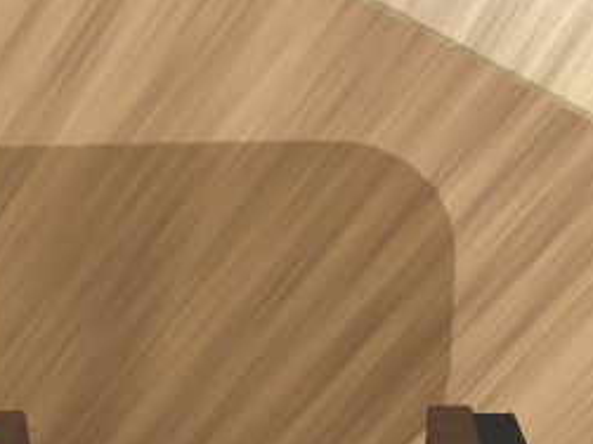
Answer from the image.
Input: What depth would a depth sensor at the camera report for the spot at pixel 22,301?
1. 26.9 cm
2. 18.4 cm
Output: 2. 18.4 cm
Input: What depth would a depth sensor at the camera report for the spot at pixel 34,17?
1. 9.6 cm
2. 27.2 cm
3. 16.2 cm
4. 5.7 cm
Output: 3. 16.2 cm
Input: What depth would a depth sensor at the camera report for the spot at pixel 525,100?
1. 9.1 cm
2. 2.7 cm
3. 16.8 cm
4. 5.0 cm
Output: 3. 16.8 cm
Input: What depth would a depth sensor at the camera report for the spot at pixel 230,227?
1. 17.8 cm
2. 38.7 cm
3. 3.8 cm
4. 8.2 cm
Output: 1. 17.8 cm
Input: What depth would a depth sensor at the camera report for the spot at pixel 197,17?
1. 16.2 cm
2. 23.5 cm
Output: 1. 16.2 cm
